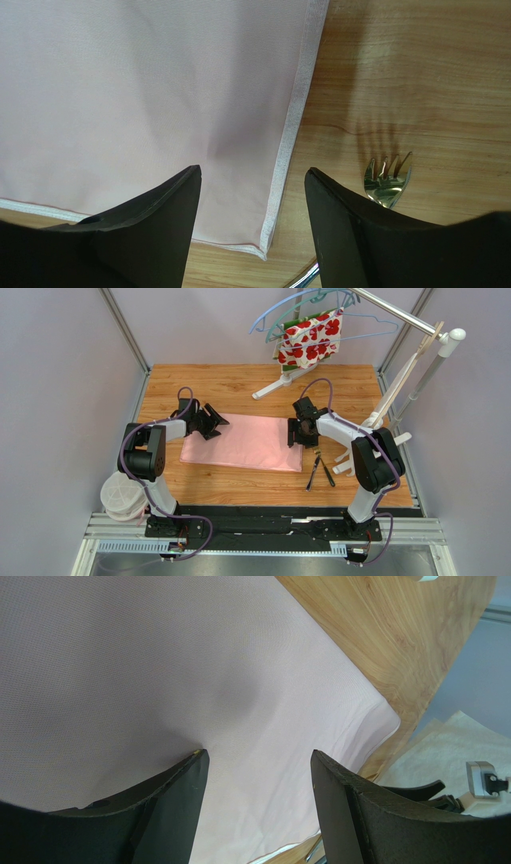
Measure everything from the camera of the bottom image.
distance from camera to the napkin at (150, 666):
11 cm
